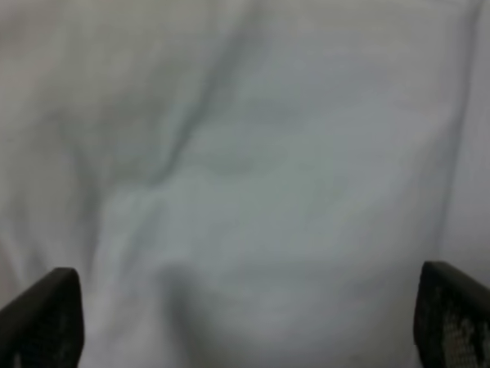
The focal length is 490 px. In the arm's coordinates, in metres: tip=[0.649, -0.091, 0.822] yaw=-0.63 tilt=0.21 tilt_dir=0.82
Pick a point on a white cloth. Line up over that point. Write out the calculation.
White cloth: at (237, 157)
Spot straight below the gripper: (233, 226)
Error right in the image: about 0.002 m
Error up in the image: about 0.026 m
Image right, in the arm's axes = (cos(yaw), sin(yaw)) = (cos(-0.63), sin(-0.63)) = (0.808, -0.589)
Image up, in the arm's axes = (-sin(yaw), cos(yaw)) = (0.589, 0.808)
Move = error right * image right + error up * image up = 0.002 * (0.808, -0.589) + 0.026 * (0.589, 0.808) = (0.017, 0.020) m
Goal = tip + move = (0.649, -0.091) + (0.017, 0.020) = (0.666, -0.071) m
Distance to move = sqrt(0.017^2 + 0.020^2) = 0.026 m
Lined up before the move (within 0.02 m)? 0.026 >= 0.02, so no
